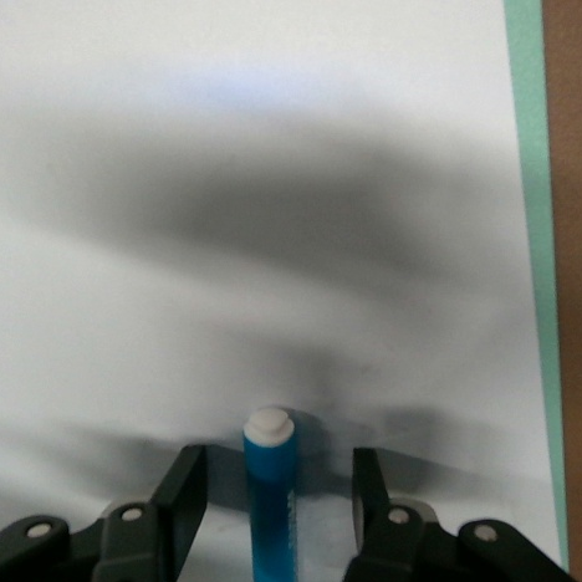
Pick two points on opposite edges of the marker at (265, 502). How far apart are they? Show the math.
Real span ~ 1.4 cm
Opposite edges: (249, 502), (294, 502)
Apparent span = 294 - 249 = 45 px
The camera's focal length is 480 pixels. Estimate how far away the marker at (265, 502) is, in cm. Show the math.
Depth = focal length * real span / apparent span = 480 * 1.4 / 45 = 14.9 cm
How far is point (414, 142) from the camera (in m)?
0.127
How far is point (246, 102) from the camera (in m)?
0.125
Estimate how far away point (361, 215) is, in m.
0.133
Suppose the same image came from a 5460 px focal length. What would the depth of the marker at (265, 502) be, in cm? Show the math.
Depth = focal length * real span / apparent span = 5460 * 1.4 / 45 = 169.9 cm
